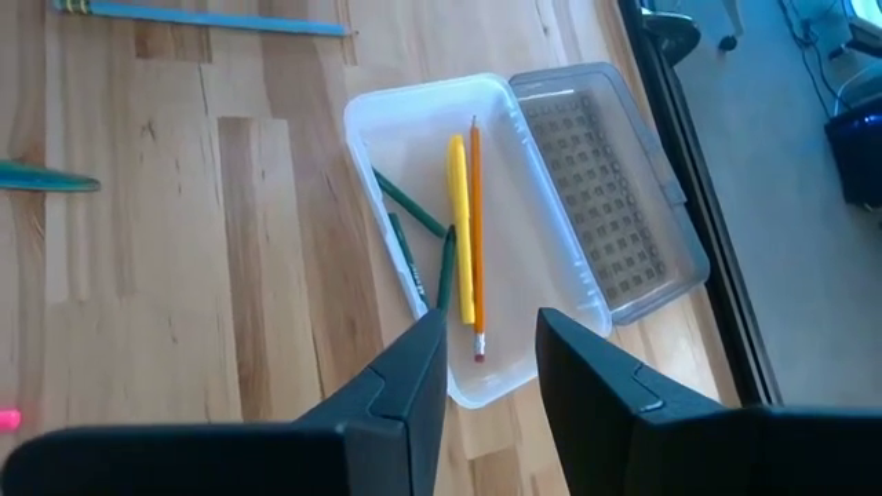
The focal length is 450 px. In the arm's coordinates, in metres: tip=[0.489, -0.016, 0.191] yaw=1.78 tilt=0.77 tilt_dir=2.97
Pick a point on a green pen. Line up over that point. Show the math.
Green pen: at (445, 281)
Where the gripper would land: (360, 375)
Offset right in the picture: about 0.056 m
Offset up in the picture: about 0.065 m
Picture right, in the arm's axes = (cos(yaw), sin(yaw)) = (cos(1.78), sin(1.78)) = (-0.208, 0.978)
Picture up, in the arm's axes = (-sin(yaw), cos(yaw)) = (-0.978, -0.208)
Move = offset right * picture right + offset up * picture up = 0.056 * (-0.208, 0.978) + 0.065 * (-0.978, -0.208) = (-0.075, 0.041) m
New position = tip + move = (0.489, -0.016) + (-0.075, 0.041) = (0.414, 0.025) m
Length of the move = sqrt((-0.075)^2 + 0.041^2) = 0.085 m
Already lined up (within 0.02 m)? 0.085 >= 0.02, so no
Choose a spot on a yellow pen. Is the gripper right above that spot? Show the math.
Yellow pen: at (458, 183)
Where the gripper would land: (360, 375)
Offset right in the picture: about 0.061 m
Offset up in the picture: about 0.137 m
Picture right, in the arm's axes = (cos(yaw), sin(yaw)) = (cos(1.78), sin(1.78)) = (-0.208, 0.978)
Picture up, in the arm's axes = (-sin(yaw), cos(yaw)) = (-0.978, -0.208)
Move = offset right * picture right + offset up * picture up = 0.061 * (-0.208, 0.978) + 0.137 * (-0.978, -0.208) = (-0.147, 0.031) m
New position = tip + move = (0.489, -0.016) + (-0.147, 0.031) = (0.342, 0.015) m
Length of the move = sqrt((-0.147)^2 + 0.031^2) = 0.150 m
Lined up (within 0.02 m)? 0.150 >= 0.02, so no
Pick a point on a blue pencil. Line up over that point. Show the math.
Blue pencil: at (237, 22)
Where the gripper would land: (360, 375)
Offset right in the picture: about -0.105 m
Offset up in the picture: about 0.235 m
Picture right, in the arm's axes = (cos(yaw), sin(yaw)) = (cos(1.78), sin(1.78)) = (-0.208, 0.978)
Picture up, in the arm's axes = (-sin(yaw), cos(yaw)) = (-0.978, -0.208)
Move = offset right * picture right + offset up * picture up = -0.105 * (-0.208, 0.978) + 0.235 * (-0.978, -0.208) = (-0.208, -0.152) m
New position = tip + move = (0.489, -0.016) + (-0.208, -0.152) = (0.281, -0.168) m
Length of the move = sqrt((-0.208)^2 + (-0.152)^2) = 0.258 m
Already lined up (within 0.02 m)? 0.258 >= 0.02, so no
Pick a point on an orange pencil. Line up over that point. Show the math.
Orange pencil: at (476, 131)
Where the gripper would land: (360, 375)
Offset right in the picture: about 0.078 m
Offset up in the picture: about 0.188 m
Picture right, in the arm's axes = (cos(yaw), sin(yaw)) = (cos(1.78), sin(1.78)) = (-0.208, 0.978)
Picture up, in the arm's axes = (-sin(yaw), cos(yaw)) = (-0.978, -0.208)
Move = offset right * picture right + offset up * picture up = 0.078 * (-0.208, 0.978) + 0.188 * (-0.978, -0.208) = (-0.200, 0.037) m
New position = tip + move = (0.489, -0.016) + (-0.200, 0.037) = (0.289, 0.021) m
Length of the move = sqrt((-0.200)^2 + 0.037^2) = 0.203 m
Already lined up (within 0.02 m)? 0.203 >= 0.02, so no
